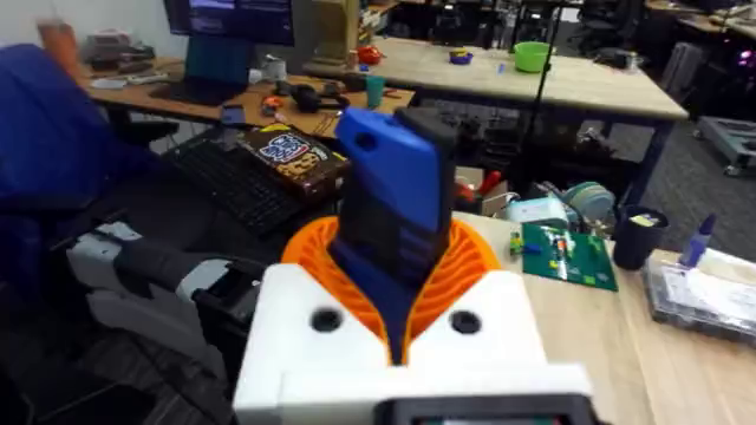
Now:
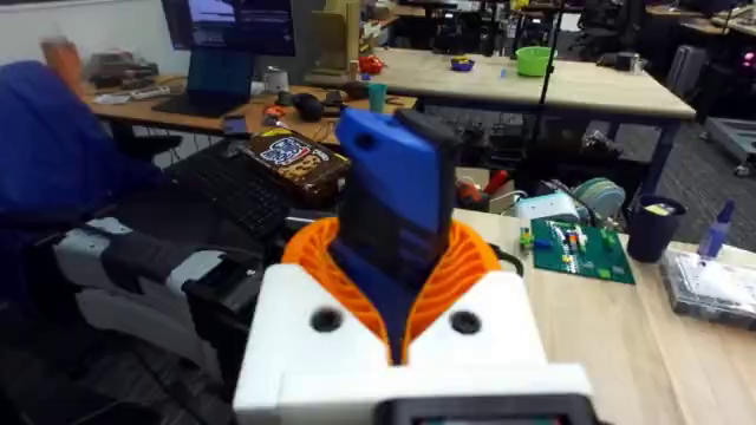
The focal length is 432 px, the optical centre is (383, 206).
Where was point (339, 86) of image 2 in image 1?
[337, 77]
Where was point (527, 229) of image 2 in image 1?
[517, 234]
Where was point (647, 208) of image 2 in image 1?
[632, 218]
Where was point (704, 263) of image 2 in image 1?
[683, 273]
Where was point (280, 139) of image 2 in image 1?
[279, 136]
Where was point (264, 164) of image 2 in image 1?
[263, 160]
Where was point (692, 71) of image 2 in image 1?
[689, 68]
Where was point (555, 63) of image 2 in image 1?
[553, 59]
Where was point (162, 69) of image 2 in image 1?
[159, 52]
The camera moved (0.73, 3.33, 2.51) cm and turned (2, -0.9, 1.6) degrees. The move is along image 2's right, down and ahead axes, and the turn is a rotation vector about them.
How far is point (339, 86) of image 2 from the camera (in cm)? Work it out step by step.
Match in image 1: (337, 77)
Lens distortion: small
Corrected for the turn = (337, 77) rotated by (-2, 0.9, -1.6) degrees = (341, 95)
Disparity in y = 95 − 86 = 9 px, too small to triangulate
Estimated depth ≈ 207.6 cm
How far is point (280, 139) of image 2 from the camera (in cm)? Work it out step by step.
Match in image 1: (279, 136)
Lens distortion: small
Corrected for the turn = (279, 136) rotated by (-2, 0.9, -1.6) degrees = (285, 154)
Disparity in y = 154 − 139 = 15 px
Pixels from centre = 154 − 206 = -52 px
Depth = (focal length × move down − pixels from centre × move ahead) / disparity = (432 × 3.33 − (-52) × 2.51) / 15 = (1438.56 − (-130.52)) / 15 = 1569.08 / 15 = 104.6 cm
